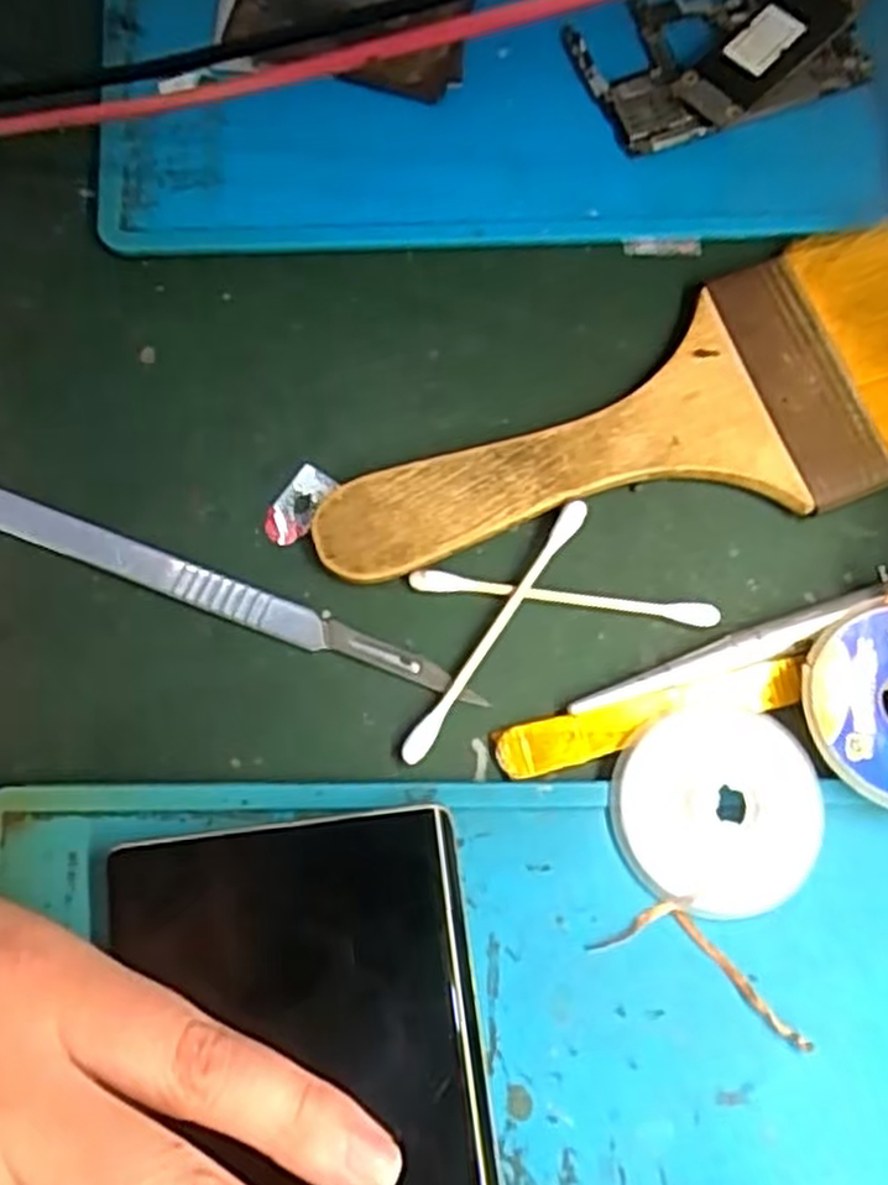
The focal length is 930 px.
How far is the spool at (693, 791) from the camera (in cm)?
19.8
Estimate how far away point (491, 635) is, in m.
0.208
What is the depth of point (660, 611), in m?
0.211
